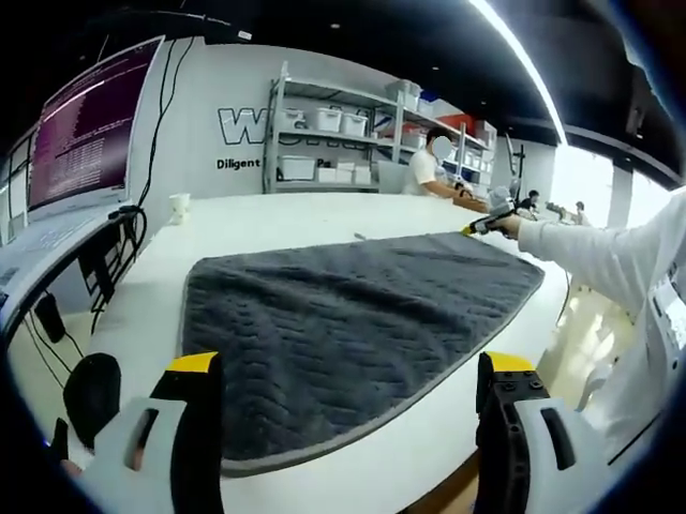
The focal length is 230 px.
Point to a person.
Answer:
[429,171]

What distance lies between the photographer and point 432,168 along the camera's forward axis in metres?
1.68

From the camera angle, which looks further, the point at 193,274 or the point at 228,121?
the point at 228,121

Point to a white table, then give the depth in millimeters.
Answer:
(268, 220), 620 millimeters

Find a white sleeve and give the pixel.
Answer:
(600, 252)

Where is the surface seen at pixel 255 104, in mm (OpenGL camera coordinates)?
(-1084, 1816, -2080)

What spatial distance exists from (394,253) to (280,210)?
48.1 centimetres

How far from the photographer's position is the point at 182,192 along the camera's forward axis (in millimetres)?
2002

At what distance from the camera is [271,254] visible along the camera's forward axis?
37.3 centimetres

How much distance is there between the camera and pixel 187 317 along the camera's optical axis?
7.94 inches

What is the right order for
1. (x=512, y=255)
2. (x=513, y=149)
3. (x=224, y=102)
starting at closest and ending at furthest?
(x=512, y=255) < (x=224, y=102) < (x=513, y=149)

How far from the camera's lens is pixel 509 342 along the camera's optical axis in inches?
8.38

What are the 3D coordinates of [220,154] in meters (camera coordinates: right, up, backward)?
(-1.455, 1.181, -2.116)

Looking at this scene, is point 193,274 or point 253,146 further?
point 253,146

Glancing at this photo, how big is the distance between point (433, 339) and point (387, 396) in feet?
0.29

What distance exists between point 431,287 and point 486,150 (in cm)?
526.4

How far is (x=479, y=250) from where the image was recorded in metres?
0.51

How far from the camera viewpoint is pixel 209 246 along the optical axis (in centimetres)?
40.6

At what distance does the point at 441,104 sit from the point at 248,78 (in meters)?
3.68

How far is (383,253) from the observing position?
16.47 inches

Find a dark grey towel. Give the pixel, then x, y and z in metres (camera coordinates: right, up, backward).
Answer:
(343, 332), at (-0.004, -0.075, -0.219)

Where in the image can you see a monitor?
[86, 129]
